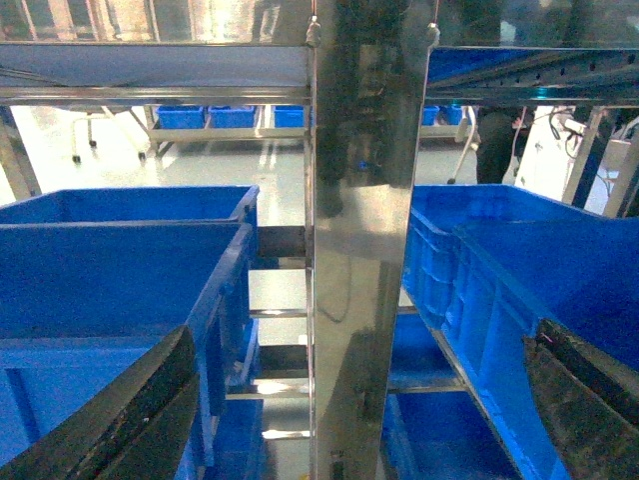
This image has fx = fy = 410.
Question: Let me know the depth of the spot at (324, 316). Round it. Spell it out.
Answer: eighteen centimetres

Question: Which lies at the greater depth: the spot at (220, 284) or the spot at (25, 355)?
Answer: the spot at (220, 284)

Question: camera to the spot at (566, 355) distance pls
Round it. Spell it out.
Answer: nine centimetres

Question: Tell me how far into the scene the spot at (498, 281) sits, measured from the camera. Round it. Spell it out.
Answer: forty-two centimetres

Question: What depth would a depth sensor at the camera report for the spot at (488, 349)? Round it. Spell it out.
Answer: forty-six centimetres

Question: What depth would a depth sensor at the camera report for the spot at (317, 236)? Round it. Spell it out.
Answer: sixteen centimetres

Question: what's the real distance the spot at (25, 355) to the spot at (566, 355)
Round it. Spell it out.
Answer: thirty-three centimetres

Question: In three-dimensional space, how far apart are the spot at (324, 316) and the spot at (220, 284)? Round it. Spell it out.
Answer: twenty-five centimetres

